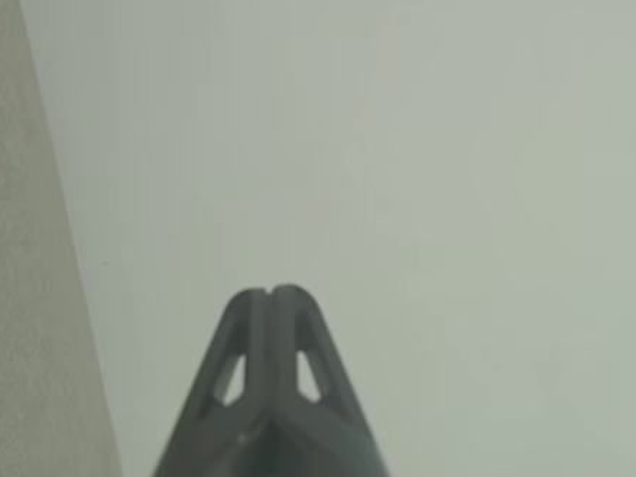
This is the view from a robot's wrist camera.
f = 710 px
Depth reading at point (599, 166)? 636 mm
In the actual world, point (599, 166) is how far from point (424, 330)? 232 mm
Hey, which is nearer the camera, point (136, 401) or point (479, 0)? point (479, 0)
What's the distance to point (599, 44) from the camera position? 582 mm
